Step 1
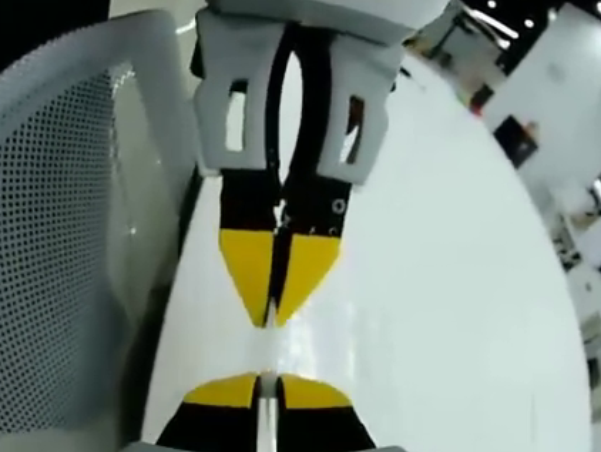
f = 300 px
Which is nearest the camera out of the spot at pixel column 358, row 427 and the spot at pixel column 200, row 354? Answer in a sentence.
Of the spot at pixel column 358, row 427 and the spot at pixel column 200, row 354, the shallower in depth is the spot at pixel column 358, row 427.
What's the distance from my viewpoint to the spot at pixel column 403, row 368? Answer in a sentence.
The estimated depth of the spot at pixel column 403, row 368 from the camera is 0.267 m.
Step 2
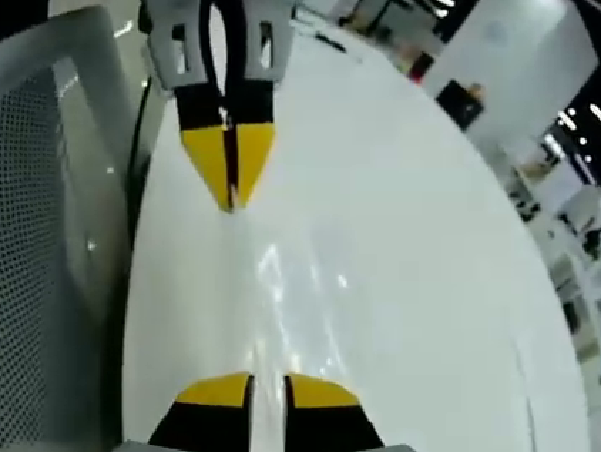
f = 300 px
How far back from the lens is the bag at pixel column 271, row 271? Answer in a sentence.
The bag at pixel column 271, row 271 lies at roughly 0.269 m from the camera.
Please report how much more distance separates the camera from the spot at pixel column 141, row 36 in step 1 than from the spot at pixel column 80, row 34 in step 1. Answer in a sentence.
The distance from the camera to the spot at pixel column 141, row 36 in step 1 minus the distance to the spot at pixel column 80, row 34 in step 1 comes out to 0.054 m.
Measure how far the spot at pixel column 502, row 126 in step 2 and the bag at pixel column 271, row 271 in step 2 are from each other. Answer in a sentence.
The distance of the spot at pixel column 502, row 126 in step 2 from the bag at pixel column 271, row 271 in step 2 is about 2.780 m.
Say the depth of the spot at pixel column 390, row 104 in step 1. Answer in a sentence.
The distance from the camera to the spot at pixel column 390, row 104 in step 1 is 0.662 m.
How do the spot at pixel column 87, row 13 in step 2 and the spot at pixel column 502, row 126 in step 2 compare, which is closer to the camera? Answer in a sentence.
For the spot at pixel column 87, row 13 in step 2 versus the spot at pixel column 502, row 126 in step 2, closer to the camera is the spot at pixel column 87, row 13 in step 2.
